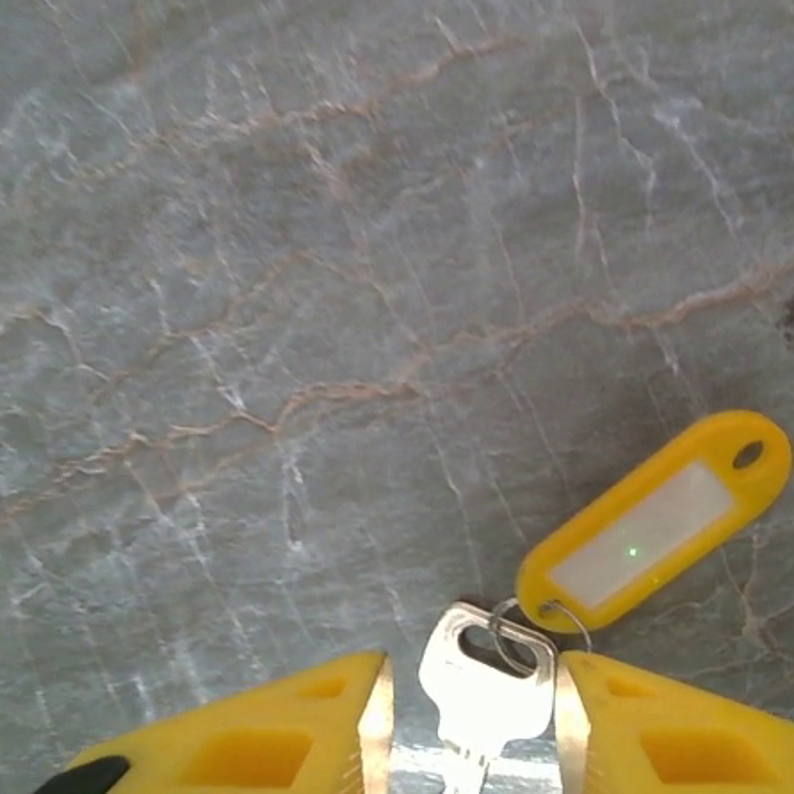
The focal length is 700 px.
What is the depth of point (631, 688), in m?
0.079
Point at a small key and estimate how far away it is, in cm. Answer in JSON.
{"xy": [492, 707], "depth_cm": 12.3}
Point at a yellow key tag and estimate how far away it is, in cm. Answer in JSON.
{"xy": [721, 472], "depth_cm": 10.5}
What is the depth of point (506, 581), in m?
0.124
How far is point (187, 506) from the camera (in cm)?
14.2
